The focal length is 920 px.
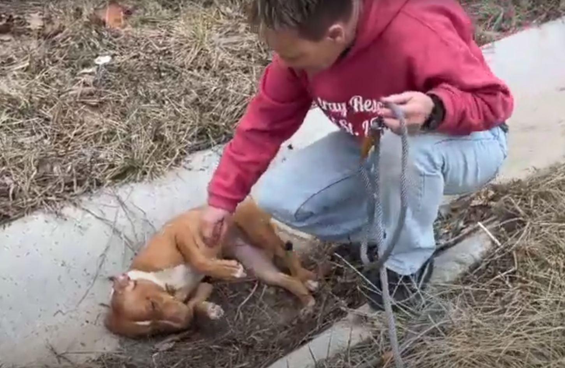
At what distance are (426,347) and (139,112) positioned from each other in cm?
139

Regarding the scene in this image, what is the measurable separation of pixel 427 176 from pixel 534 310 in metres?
0.45

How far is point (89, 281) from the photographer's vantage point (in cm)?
252

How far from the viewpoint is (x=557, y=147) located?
291 centimetres

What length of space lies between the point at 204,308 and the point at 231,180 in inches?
16.5

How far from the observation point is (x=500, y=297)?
2287 mm

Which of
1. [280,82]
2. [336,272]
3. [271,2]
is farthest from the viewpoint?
[336,272]

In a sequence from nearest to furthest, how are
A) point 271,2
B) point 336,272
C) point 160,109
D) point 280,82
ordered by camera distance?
1. point 271,2
2. point 280,82
3. point 336,272
4. point 160,109

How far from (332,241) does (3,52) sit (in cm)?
162

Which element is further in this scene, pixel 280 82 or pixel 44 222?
pixel 44 222

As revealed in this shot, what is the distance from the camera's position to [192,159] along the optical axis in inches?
112

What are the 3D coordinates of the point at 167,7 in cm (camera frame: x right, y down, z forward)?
(-47, -72, 374)

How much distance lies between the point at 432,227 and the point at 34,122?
143 centimetres

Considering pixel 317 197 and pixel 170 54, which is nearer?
pixel 317 197

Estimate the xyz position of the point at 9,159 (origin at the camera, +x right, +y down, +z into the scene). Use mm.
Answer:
(-846, -76, 2846)

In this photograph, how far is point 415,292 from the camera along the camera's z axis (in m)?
2.25

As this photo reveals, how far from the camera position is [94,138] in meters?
2.96

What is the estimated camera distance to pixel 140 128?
9.77 feet

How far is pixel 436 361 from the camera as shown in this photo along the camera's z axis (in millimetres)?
2066

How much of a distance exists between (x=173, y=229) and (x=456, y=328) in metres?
0.76

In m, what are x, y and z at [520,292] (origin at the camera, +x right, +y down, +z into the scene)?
(0.59, 0.27, 2.29)

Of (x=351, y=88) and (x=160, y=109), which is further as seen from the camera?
(x=160, y=109)

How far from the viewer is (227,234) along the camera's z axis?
2.41 metres
